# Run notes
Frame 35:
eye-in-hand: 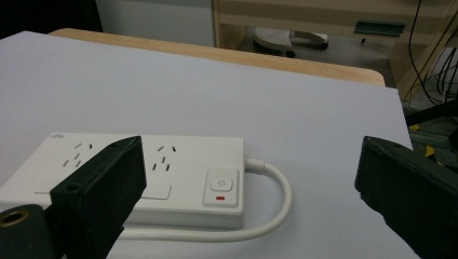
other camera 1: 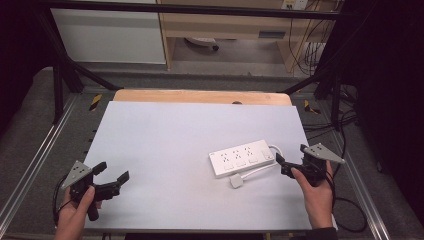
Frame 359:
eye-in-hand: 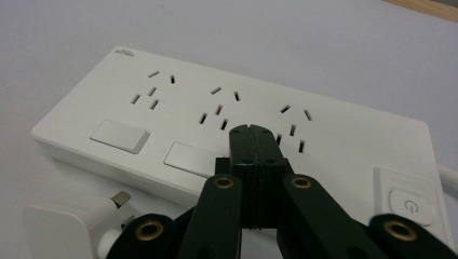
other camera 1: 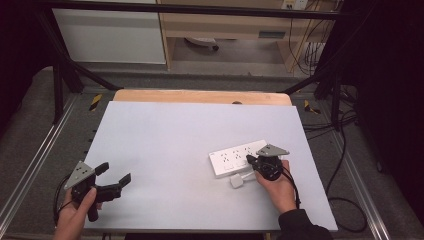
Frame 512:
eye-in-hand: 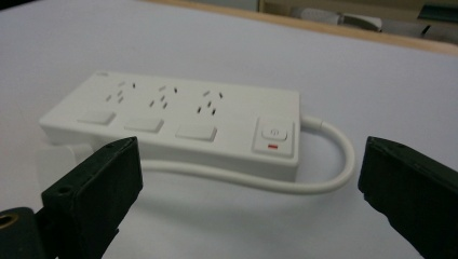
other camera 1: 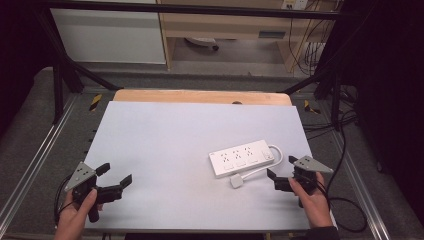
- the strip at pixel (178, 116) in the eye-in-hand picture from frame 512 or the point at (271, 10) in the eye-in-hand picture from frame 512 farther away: point at (271, 10) in the eye-in-hand picture from frame 512
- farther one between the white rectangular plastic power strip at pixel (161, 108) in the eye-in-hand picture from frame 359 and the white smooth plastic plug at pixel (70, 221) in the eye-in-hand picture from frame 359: white rectangular plastic power strip
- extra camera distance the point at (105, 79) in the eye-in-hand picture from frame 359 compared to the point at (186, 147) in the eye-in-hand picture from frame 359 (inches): 1.1
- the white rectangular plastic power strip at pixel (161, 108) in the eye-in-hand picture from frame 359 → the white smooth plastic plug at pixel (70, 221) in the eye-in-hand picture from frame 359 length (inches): 2.8
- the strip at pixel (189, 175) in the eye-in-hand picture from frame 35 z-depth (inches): 8.2
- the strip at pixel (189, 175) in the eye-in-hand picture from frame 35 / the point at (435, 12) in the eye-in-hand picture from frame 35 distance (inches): 55.3
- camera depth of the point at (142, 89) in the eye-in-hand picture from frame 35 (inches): 14.3
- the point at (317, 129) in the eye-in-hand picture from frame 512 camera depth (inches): 8.1
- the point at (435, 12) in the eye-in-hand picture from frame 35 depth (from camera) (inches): 41.5
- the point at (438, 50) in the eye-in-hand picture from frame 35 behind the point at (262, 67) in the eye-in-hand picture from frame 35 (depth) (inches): 26.7
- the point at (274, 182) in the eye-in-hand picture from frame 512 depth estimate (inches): 6.3
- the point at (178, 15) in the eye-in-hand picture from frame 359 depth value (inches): 9.5
